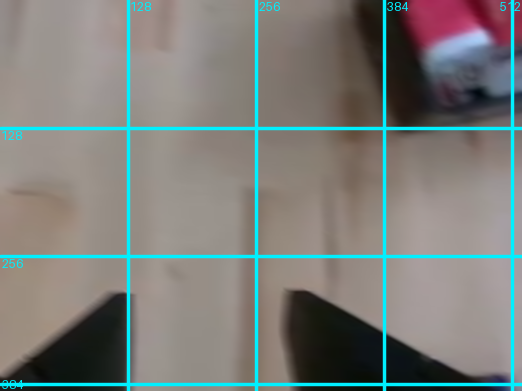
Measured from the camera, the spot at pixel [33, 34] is 11.6 in away.
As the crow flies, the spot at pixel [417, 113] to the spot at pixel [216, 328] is 5.8 in.
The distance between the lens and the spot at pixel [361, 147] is 12.1 in.
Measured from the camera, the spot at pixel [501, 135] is 12.9 in away.
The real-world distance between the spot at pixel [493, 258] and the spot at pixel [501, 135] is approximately 2.9 in.
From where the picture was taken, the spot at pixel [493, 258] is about 11.8 in away.
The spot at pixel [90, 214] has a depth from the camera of 10.4 in.
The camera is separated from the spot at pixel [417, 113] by 11.3 in.
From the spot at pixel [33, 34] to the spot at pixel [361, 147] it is 7.7 in.
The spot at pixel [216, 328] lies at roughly 10.1 in from the camera.
